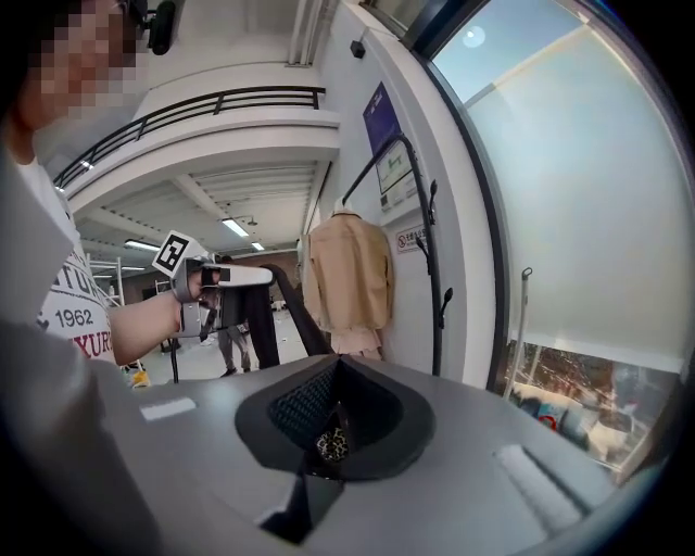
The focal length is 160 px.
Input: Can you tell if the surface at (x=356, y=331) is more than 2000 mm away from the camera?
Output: no
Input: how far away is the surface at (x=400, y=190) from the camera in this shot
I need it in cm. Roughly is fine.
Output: The surface at (x=400, y=190) has a depth from the camera of 77 cm.
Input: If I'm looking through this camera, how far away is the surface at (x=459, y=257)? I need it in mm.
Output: The surface at (x=459, y=257) appears at a camera distance of 531 mm.
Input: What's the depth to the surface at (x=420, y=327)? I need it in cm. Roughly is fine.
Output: The estimated depth of the surface at (x=420, y=327) from the camera is 81 cm.
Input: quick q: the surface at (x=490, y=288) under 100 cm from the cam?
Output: yes
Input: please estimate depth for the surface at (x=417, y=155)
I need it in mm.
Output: The camera sees the surface at (x=417, y=155) at a depth of 605 mm.
